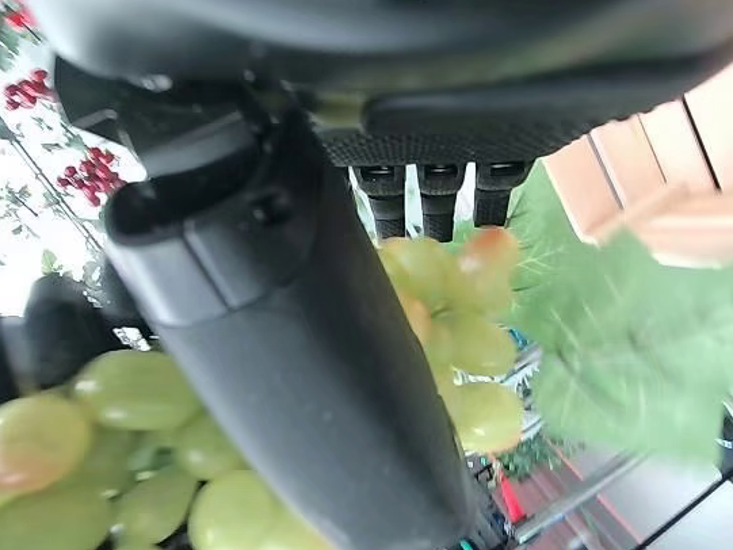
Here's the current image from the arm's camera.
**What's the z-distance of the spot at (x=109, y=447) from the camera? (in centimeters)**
About 12.2 cm from the camera.

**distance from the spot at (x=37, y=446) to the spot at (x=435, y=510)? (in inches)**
Somewhere around 4.1 in.

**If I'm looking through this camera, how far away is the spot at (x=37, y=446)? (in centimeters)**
Estimated at 10.7 cm.

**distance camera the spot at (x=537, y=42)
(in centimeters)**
Its depth is about 4.9 cm.

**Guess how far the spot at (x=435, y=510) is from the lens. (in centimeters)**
8.0 cm, roughly.

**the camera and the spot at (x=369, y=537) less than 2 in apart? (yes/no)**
No.

